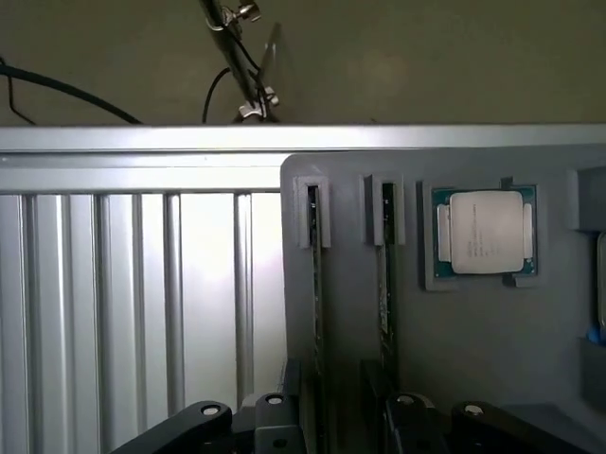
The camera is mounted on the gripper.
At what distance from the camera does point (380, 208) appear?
18.1 centimetres

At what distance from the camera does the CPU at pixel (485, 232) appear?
18.8 centimetres

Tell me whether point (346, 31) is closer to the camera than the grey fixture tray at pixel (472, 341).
no

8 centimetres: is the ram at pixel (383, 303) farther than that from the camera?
yes

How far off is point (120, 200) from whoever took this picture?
21.1 centimetres

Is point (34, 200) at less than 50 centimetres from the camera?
yes

